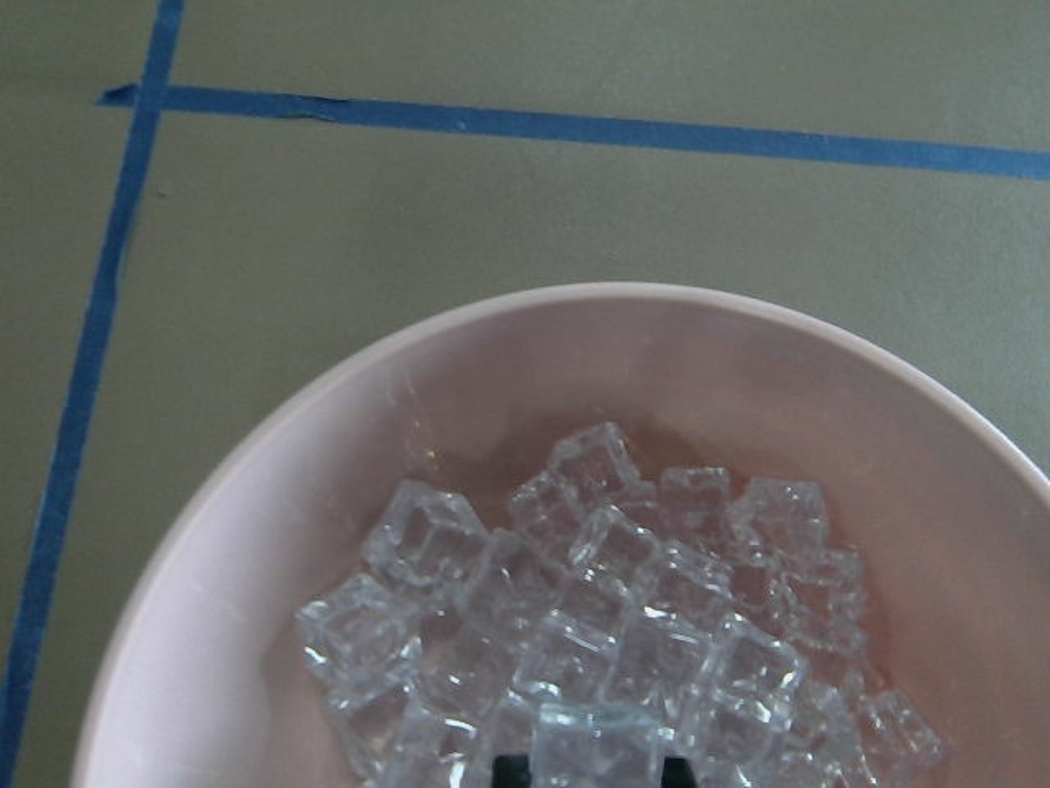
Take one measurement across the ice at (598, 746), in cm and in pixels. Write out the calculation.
Actual size ~ 2.7 cm
Opposite edges: (534, 746), (665, 746)
Size in the image = 665 - 534 = 131 px
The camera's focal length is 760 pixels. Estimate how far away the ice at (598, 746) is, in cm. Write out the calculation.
Depth = focal length * actual size / size in the image = 760 * 2.7 / 131 = 15.7 cm
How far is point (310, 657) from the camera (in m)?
0.193
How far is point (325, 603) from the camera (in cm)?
19.4
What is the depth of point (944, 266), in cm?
25.7
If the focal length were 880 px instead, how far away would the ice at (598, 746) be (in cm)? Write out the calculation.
Depth = focal length * actual size / size in the image = 880 * 2.7 / 131 = 18.1 cm
